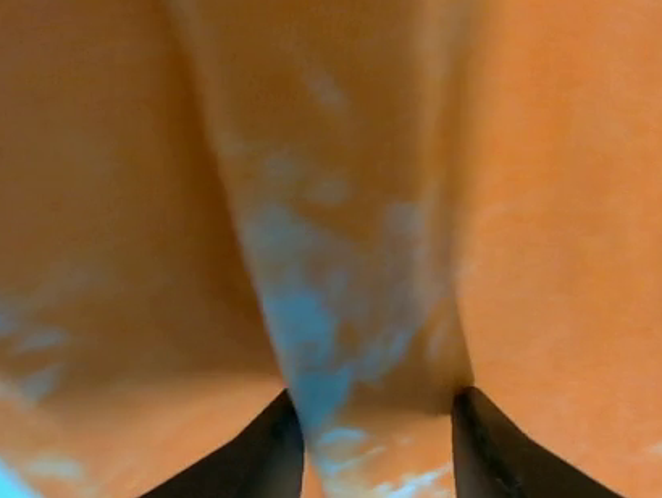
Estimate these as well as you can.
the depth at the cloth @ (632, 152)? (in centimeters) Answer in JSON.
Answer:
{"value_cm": 11.4}
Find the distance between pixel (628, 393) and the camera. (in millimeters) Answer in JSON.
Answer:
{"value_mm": 150}
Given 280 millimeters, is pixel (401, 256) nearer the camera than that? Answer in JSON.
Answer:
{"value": true}
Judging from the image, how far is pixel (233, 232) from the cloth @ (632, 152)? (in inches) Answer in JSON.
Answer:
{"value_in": 2.9}
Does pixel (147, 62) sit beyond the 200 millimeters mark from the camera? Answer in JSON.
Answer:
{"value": false}
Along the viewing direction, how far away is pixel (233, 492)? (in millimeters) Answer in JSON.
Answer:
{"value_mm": 85}
